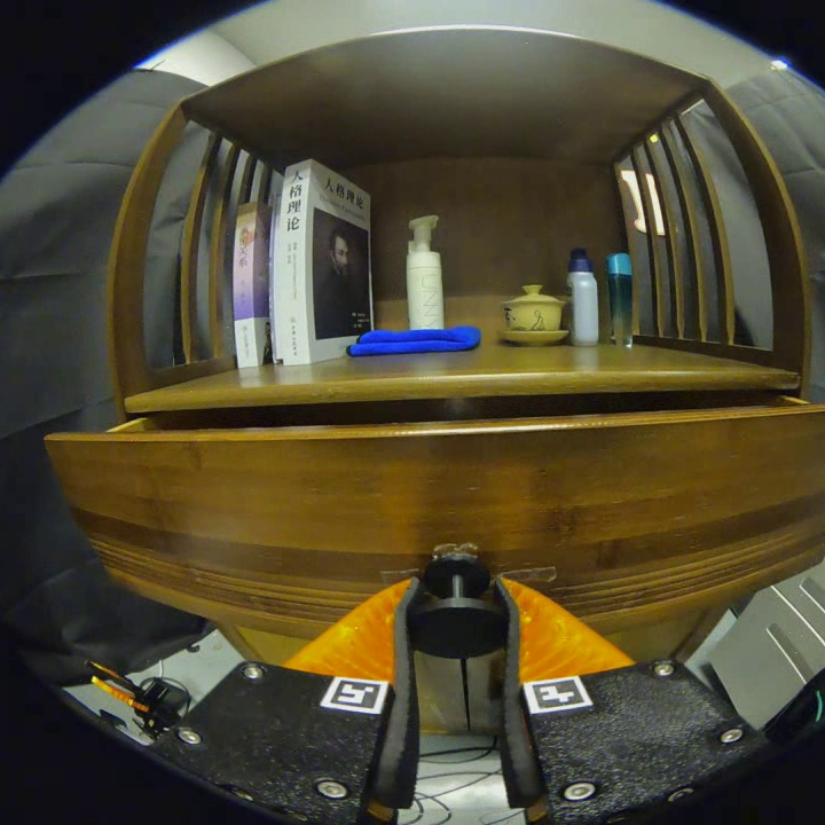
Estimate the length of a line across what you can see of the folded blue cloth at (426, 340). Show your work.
Physical span: about 14.1 cm
Opposite edges: (354, 344), (481, 337)
Span in the image = sqrt((481 - 354)^2 + (344 - 337)^2) = 127 px
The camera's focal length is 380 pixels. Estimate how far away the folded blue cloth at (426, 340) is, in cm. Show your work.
Distance = focal length * physical span / span in the image = 380 * 14.1 / 127 = 42.2 cm
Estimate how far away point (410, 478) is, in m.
0.141
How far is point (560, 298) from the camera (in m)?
0.520
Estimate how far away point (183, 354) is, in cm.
30.6
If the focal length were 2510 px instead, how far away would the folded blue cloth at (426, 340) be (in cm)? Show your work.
Distance = focal length * physical span / span in the image = 2510 * 14.1 / 127 = 278.7 cm
